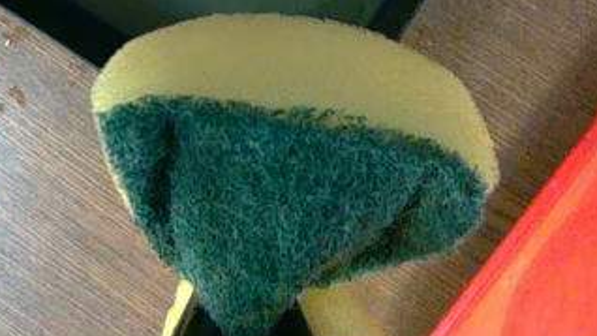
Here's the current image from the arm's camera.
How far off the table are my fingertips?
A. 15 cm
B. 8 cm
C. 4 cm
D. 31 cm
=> A
